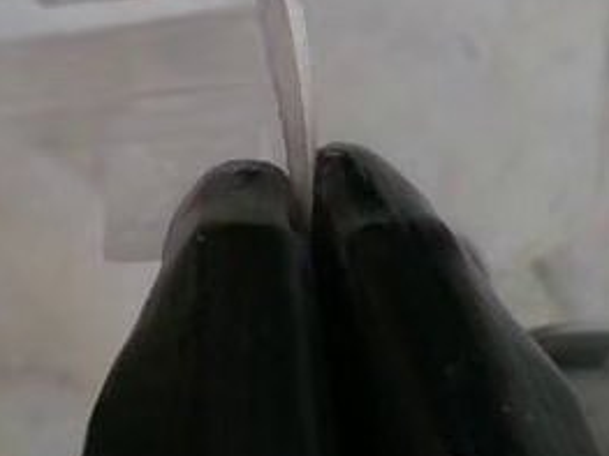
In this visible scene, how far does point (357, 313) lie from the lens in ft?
0.231

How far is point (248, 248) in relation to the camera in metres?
0.072

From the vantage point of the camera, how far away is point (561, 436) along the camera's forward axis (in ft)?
0.212

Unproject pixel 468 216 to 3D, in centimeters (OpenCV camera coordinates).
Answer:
(10.6, -0.9, 62.8)

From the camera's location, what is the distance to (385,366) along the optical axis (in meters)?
0.066

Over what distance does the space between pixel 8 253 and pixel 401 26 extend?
30.9cm

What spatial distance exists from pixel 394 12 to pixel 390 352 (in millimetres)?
593

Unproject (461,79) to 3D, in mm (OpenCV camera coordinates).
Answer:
(105, -100, 633)

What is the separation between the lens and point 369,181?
8.5 centimetres

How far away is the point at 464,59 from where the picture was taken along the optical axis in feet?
2.080

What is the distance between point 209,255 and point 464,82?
22.90 inches

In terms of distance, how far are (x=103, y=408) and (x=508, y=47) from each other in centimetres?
60.2

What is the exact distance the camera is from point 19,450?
0.664 m

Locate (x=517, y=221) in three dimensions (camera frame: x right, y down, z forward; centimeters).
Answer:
(13.8, -0.6, 63.0)

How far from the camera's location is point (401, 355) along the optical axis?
66 mm

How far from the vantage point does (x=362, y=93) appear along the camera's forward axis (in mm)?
633

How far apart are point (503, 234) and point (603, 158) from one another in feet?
0.271
